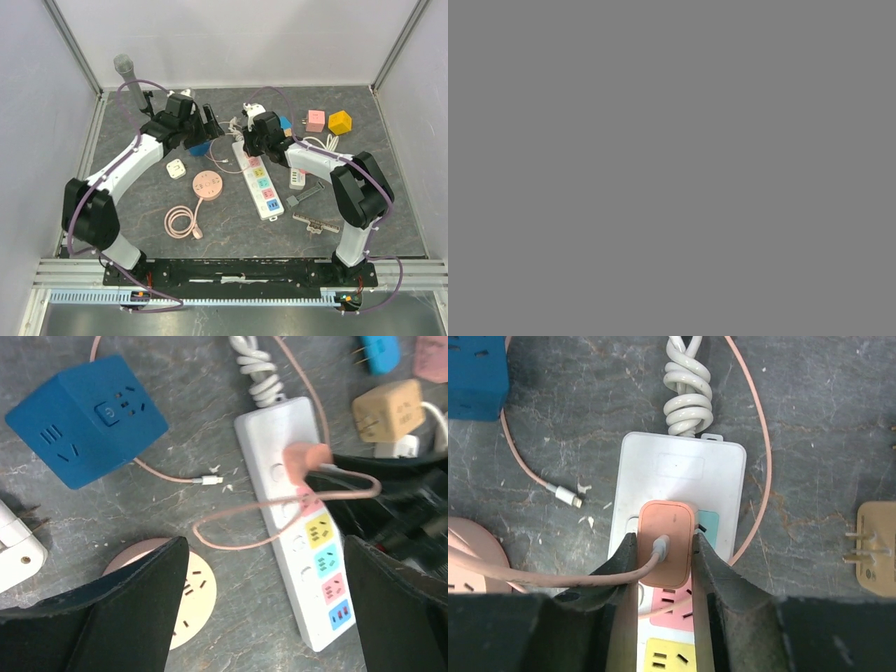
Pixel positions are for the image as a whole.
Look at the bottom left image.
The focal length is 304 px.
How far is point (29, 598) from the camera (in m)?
0.238
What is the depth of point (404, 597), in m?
0.082
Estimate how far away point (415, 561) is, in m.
0.206
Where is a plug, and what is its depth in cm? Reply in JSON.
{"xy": [305, 461], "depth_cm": 27.2}
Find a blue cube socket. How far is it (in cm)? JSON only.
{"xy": [86, 416], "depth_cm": 17.1}
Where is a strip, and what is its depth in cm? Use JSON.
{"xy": [275, 427], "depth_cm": 29.2}
